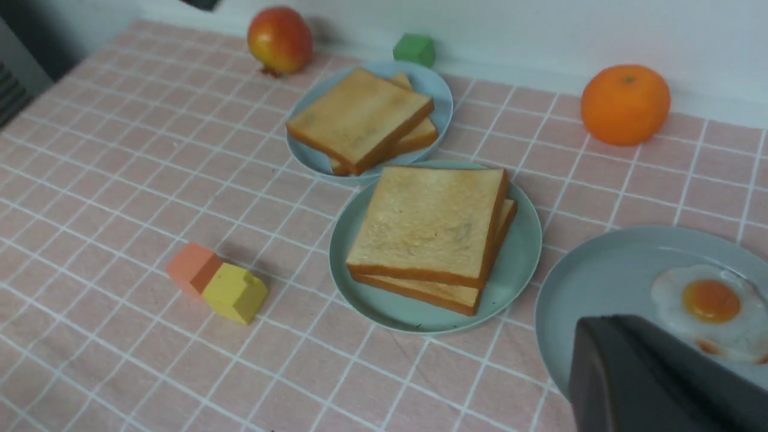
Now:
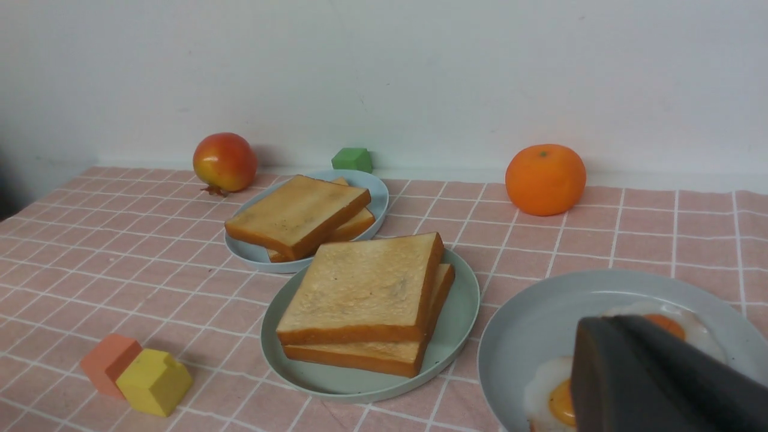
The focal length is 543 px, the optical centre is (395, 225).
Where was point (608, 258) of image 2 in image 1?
[677, 206]
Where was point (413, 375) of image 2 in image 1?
[471, 314]
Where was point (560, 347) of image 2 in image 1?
[615, 303]
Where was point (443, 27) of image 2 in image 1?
out of view
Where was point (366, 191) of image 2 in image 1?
[430, 99]
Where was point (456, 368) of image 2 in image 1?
[512, 311]
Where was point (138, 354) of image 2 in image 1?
[218, 267]
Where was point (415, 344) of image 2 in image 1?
[476, 289]
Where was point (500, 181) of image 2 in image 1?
[574, 94]
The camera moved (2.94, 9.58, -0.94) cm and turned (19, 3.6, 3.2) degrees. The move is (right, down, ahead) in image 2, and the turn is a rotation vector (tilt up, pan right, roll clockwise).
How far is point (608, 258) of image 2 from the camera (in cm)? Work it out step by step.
In image 1: (677, 206)
Lens distortion: small
Without the rotation = (677, 206) rotated by (-19, -3.6, -3.2) degrees = (648, 373)
Parallax in y = 373 − 258 = 115 px
Pixels from centre = 373 − 225 = 148 px
Depth = (focal length × move down − pixels from centre × move ahead) / parallax = (543 × 9.58 − 148 × (-0.94)) / 115 = (5201.94 − (-139.12)) / 115 = 5341.06 / 115 = 46.4 cm
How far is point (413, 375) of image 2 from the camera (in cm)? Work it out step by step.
In image 1: (471, 314)
Lens distortion: small
Without the rotation = (471, 314) rotated by (-19, -3.6, -3.2) degrees = (454, 512)
Parallax in y = 512 − 375 = 137 px
Pixels from centre = 512 − 225 = 287 px
Depth = (focal length × move down − pixels from centre × move ahead) / parallax = (543 × 9.58 − 287 × (-0.94)) / 137 = (5201.94 − (-269.78)) / 137 = 5471.72 / 137 = 39.9 cm
